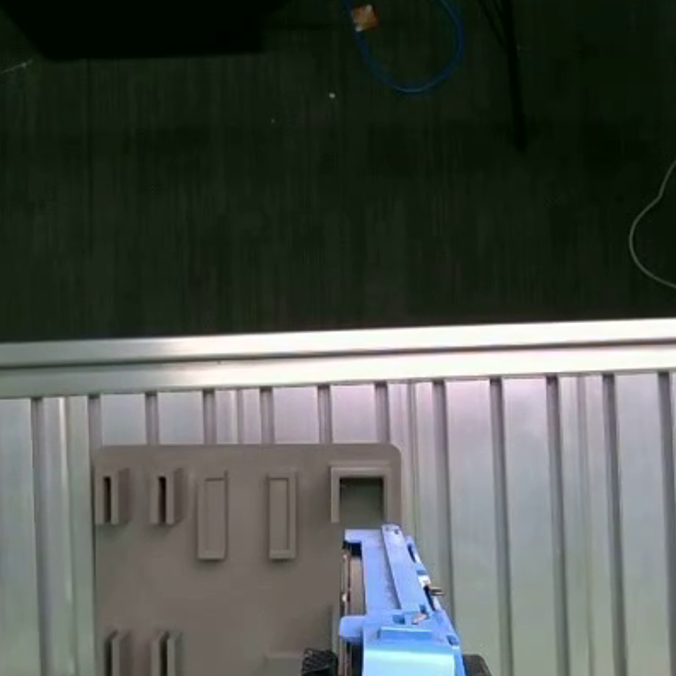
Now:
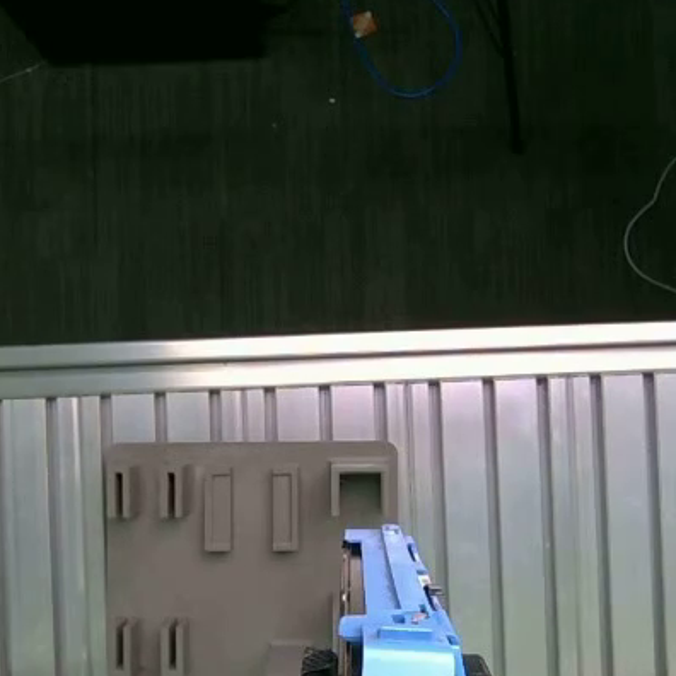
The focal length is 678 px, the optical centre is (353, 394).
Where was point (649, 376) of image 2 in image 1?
[664, 375]
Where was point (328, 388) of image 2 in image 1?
[327, 387]
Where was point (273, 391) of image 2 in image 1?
[270, 391]
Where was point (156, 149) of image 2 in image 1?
[152, 145]
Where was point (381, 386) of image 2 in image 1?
[383, 386]
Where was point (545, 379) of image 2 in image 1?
[555, 378]
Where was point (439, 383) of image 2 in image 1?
[444, 382]
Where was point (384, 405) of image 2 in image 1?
[387, 405]
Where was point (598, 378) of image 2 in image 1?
[611, 377]
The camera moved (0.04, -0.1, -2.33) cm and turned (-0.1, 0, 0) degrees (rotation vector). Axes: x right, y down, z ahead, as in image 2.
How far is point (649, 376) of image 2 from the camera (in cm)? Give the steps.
Match in image 1: (664, 375)
Lens distortion: small
Corrected for the turn = (664, 375) rotated by (0.1, 0, 0) degrees = (664, 374)
Shift in x = 664 - 649 = 15 px
Pixels from centre = 664 - 353 = 311 px
Depth = (focal length * move right - pixels from centre * move ahead) / shift = (678 * 0.04 - 311 * (-2.33)) / 15 = (27.12 - (-724.63)) / 15 = 751.75 / 15 = 50.1 cm
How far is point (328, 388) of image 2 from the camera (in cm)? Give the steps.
Match in image 1: (327, 387)
Lens distortion: small
Corrected for the turn = (327, 387) rotated by (0.1, 0, 0) degrees = (327, 386)
Shift in y = 386 - 388 = -2 px, too small to triangulate
Estimated depth: about 49.3 cm
